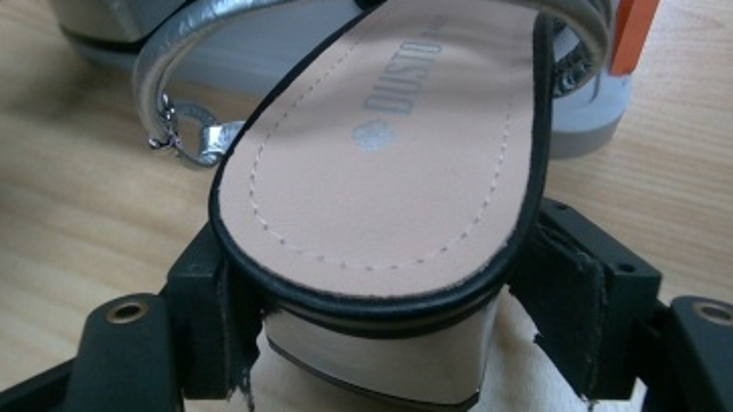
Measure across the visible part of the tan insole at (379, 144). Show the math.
Actual size: about 4.9 cm
Endpoints: (245, 137), (529, 152)
Size in the image = sqrt((529 - 245)^2 + (152 - 137)^2) = 284 px
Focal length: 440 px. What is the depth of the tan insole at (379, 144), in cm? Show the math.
Distance = focal length * actual size / size in the image = 440 * 4.9 / 284 = 7.6 cm
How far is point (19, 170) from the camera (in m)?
0.164
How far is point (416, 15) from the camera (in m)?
0.098
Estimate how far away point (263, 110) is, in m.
0.084
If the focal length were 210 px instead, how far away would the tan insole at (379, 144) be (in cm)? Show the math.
Distance = focal length * actual size / size in the image = 210 * 4.9 / 284 = 3.6 cm
